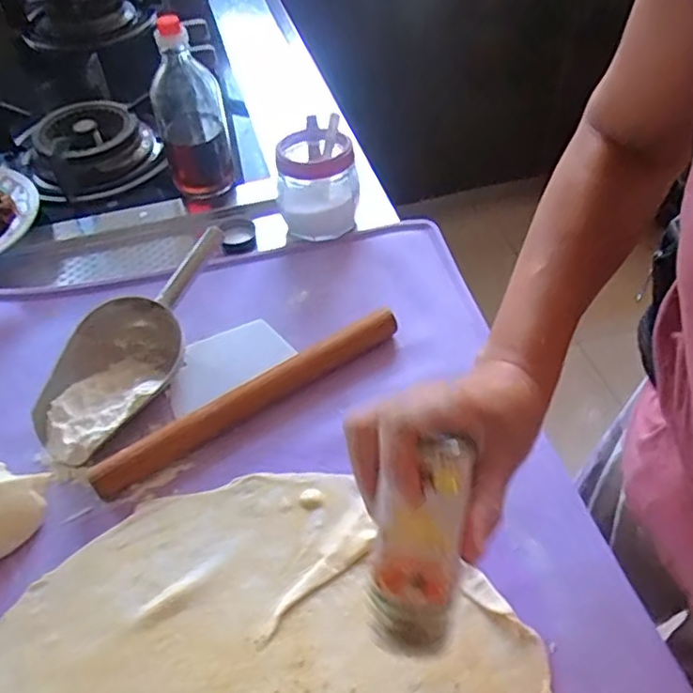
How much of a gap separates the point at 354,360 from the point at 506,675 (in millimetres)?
271

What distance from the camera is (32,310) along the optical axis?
2.031 ft

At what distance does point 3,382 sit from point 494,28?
1831 mm

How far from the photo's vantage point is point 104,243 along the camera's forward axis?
2.283ft

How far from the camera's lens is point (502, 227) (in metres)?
1.912

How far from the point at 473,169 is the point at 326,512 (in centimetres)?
186.4

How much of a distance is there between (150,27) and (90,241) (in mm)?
528

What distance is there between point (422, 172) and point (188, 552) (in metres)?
1.763

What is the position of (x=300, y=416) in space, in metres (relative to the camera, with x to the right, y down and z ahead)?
(-0.038, 0.059, 0.542)

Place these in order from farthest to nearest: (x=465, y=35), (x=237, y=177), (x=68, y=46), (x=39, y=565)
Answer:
(x=465, y=35) → (x=68, y=46) → (x=237, y=177) → (x=39, y=565)

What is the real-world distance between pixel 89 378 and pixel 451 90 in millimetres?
1703

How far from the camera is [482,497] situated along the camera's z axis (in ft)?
1.052

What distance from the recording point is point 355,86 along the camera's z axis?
161.0 centimetres

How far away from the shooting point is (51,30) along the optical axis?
1016mm

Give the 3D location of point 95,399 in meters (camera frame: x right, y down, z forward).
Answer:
(-0.212, 0.045, 0.545)

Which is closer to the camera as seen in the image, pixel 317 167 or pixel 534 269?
pixel 534 269

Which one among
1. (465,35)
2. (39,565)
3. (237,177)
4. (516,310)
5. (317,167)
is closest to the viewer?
(516,310)

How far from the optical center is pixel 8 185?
71.1cm

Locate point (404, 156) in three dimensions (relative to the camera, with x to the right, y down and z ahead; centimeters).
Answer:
(17.6, -57.9, 196.4)

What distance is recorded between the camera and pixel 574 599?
43.0cm

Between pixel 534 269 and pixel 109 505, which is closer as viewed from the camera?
pixel 534 269

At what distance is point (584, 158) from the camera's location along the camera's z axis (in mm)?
410

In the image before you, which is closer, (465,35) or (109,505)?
(109,505)
